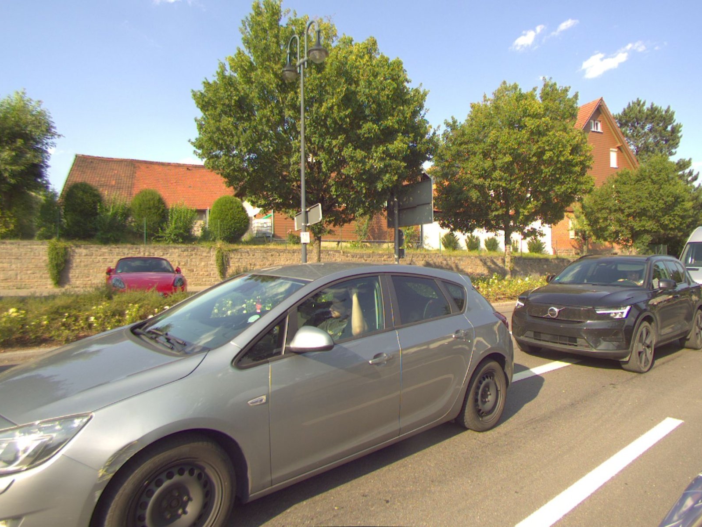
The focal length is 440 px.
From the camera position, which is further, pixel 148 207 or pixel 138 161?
pixel 138 161

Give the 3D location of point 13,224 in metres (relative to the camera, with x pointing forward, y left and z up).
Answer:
(19.62, 14.88, 1.68)

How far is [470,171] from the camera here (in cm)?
1709

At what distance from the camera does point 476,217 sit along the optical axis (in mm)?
19886

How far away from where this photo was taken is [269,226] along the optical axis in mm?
25985

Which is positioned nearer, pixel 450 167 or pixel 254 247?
pixel 450 167

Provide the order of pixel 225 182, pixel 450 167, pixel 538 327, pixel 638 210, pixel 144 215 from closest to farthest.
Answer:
pixel 538 327, pixel 225 182, pixel 450 167, pixel 144 215, pixel 638 210

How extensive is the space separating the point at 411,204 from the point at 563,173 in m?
6.72

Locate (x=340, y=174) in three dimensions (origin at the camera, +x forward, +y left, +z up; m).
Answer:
(12.82, 0.29, 2.52)

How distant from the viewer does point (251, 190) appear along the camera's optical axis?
15.1 metres

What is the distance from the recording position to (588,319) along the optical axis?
18.6ft

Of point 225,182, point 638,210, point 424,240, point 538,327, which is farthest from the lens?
point 424,240

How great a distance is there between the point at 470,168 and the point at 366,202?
5.99 metres

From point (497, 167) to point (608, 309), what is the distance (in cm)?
1284

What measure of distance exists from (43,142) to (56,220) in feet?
14.0

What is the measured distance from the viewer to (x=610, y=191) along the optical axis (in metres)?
24.4

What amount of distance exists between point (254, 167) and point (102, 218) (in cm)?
1189

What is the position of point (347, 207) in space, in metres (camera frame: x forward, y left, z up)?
(14.68, 0.11, 1.80)

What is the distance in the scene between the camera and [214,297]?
12.2 ft

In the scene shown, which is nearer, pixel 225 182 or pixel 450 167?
pixel 225 182

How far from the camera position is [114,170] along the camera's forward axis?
129 ft

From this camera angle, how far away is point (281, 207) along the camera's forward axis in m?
15.6

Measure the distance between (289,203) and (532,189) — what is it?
12328 mm
